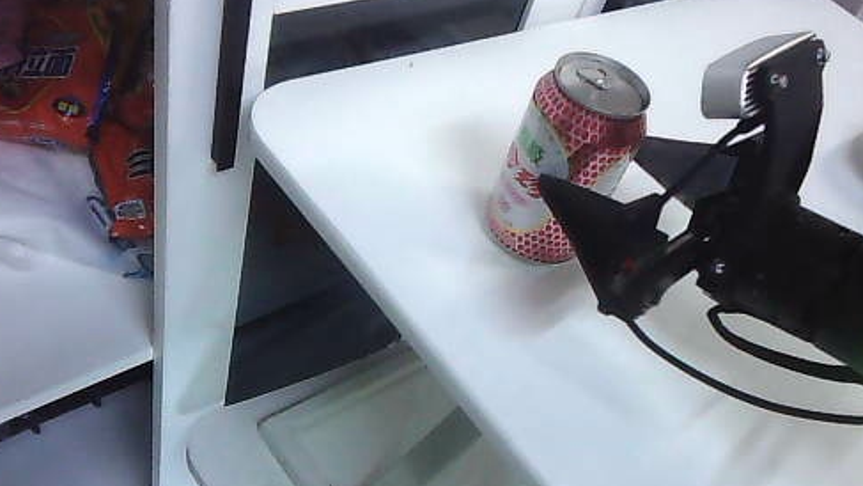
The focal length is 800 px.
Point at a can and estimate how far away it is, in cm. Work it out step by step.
Location: (580, 135)
Edges: (517, 255), (614, 61)
Apparent size = √((614 − 517)² + (255 − 61)²) = 217 px
Physical size ≈ 12.1 cm
Distance from the camera = focal length × physical size / apparent size = 800 × 12.1 / 217 = 44.6 cm
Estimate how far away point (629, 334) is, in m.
0.472
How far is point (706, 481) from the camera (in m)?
0.419
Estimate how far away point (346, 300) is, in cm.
84.3
